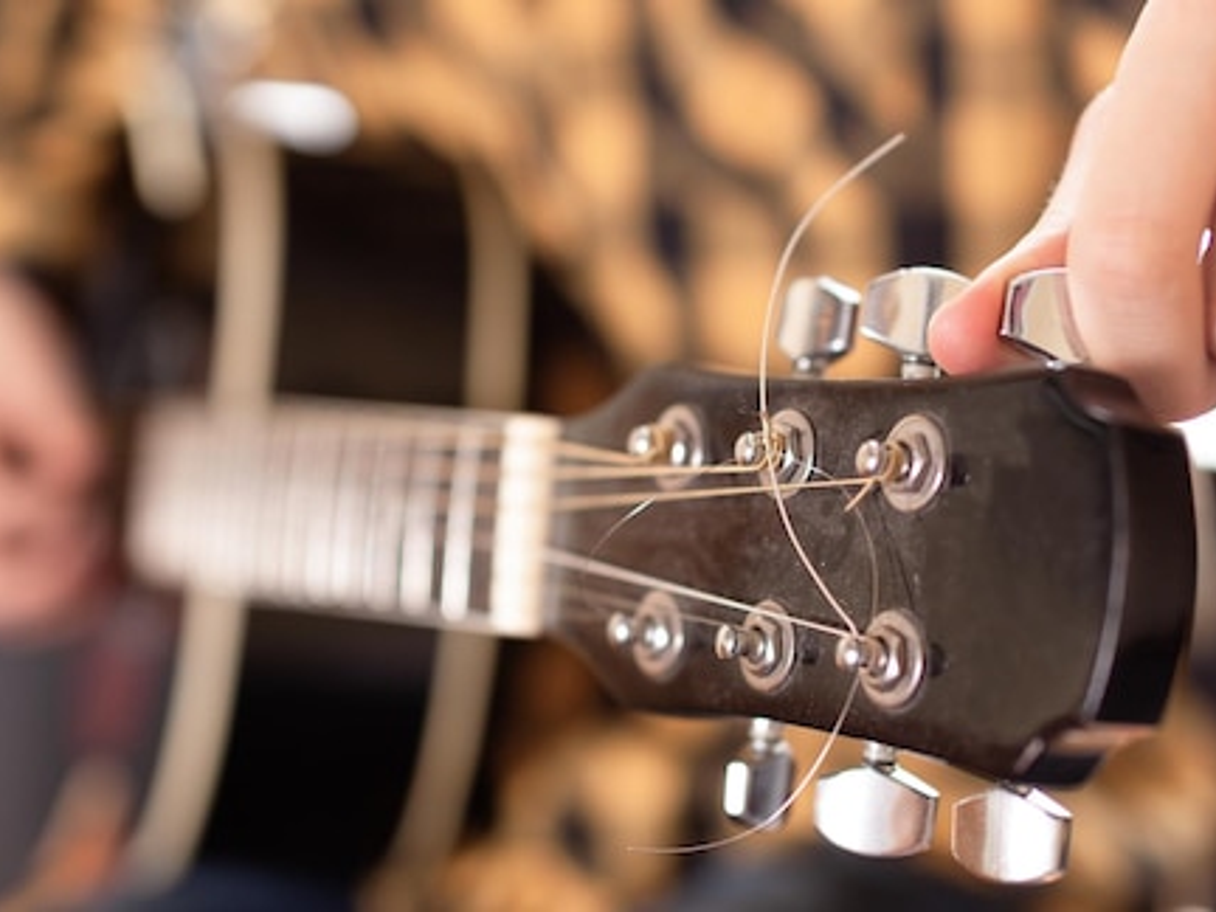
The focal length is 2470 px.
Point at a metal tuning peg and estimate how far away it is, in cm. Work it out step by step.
Pixel: (876, 806)
Edges: (814, 798), (933, 817)
Size in the image = sqrt((933 - 814)**2 + (817 - 798)**2) = 121 px
Real size ~ 3.0 cm
Distance = focal length * real size / size in the image = 2470 * 3.0 / 121 = 61.2 cm
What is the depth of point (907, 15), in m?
1.14
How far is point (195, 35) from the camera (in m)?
1.73
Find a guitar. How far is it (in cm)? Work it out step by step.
Pixel: (738, 544)
Edges: (139, 494), (1186, 595)
Size in the image = sqrt((1186 - 139)**2 + (595 - 494)**2) = 1052 px
Real size ~ 28.0 cm
Distance = focal length * real size / size in the image = 2470 * 28.0 / 1052 = 65.7 cm
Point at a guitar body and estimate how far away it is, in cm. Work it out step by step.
Pixel: (330, 662)
Edges: (296, 882), (409, 150)
Size in the image = sqrt((409 - 296)**2 + (882 - 150)**2) = 741 px
Real size ~ 38.1 cm
Distance = focal length * real size / size in the image = 2470 * 38.1 / 741 = 127.0 cm
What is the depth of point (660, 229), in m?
1.31
